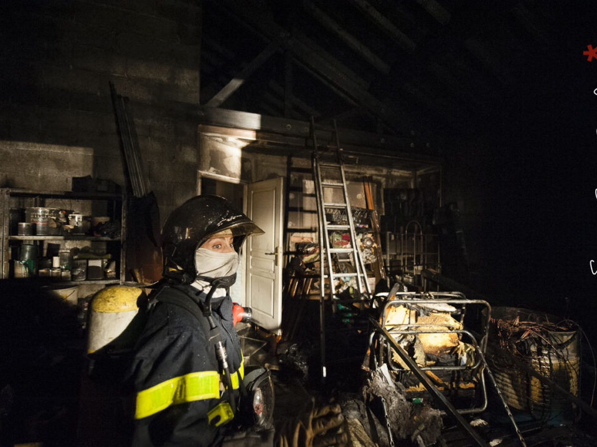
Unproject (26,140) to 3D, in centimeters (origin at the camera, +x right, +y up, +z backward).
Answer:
(-341, 105, -373)

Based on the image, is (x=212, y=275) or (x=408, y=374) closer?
(x=212, y=275)

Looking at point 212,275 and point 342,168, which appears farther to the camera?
point 342,168

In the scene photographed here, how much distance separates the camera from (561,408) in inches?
109

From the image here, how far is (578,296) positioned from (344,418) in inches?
156

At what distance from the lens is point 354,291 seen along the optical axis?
5409mm

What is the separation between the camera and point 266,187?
5.10m

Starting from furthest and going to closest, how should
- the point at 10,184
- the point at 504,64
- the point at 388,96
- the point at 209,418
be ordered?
the point at 388,96, the point at 504,64, the point at 10,184, the point at 209,418

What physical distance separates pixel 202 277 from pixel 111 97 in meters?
3.67

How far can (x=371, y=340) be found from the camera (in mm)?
2610

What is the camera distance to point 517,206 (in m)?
4.74

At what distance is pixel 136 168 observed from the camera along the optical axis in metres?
4.00

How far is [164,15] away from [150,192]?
2.60 metres

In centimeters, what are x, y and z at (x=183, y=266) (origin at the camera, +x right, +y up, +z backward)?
(-66, -25, -169)

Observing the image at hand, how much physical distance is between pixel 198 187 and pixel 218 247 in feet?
9.27

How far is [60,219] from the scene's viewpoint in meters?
3.50

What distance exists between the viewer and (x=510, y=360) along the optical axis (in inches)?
109

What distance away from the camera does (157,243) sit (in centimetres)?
406

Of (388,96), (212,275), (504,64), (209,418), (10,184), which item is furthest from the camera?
(388,96)

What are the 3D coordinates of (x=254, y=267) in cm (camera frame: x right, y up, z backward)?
(-80, -80, -539)

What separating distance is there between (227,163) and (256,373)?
407 centimetres

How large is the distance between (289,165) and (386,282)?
319cm

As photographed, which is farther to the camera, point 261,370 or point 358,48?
point 358,48
